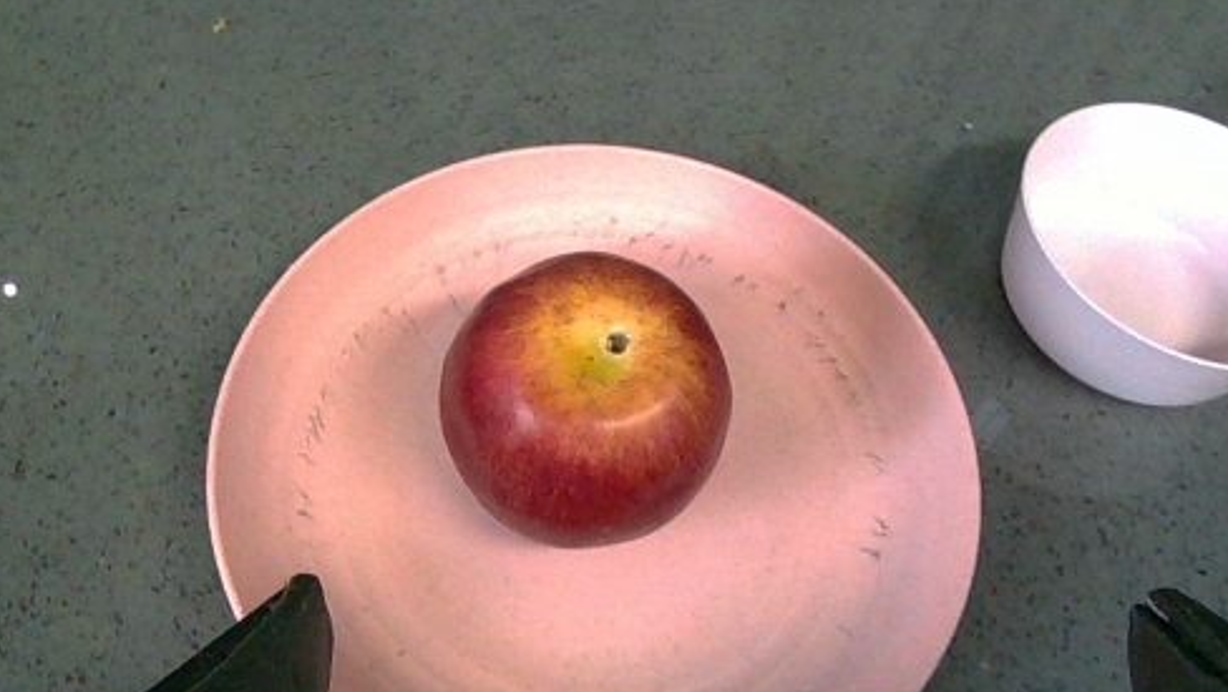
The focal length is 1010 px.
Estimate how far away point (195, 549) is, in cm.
28.6
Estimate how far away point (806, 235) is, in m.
0.340
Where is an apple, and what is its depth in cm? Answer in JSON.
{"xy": [587, 396], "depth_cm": 24.3}
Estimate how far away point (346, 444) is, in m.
0.302
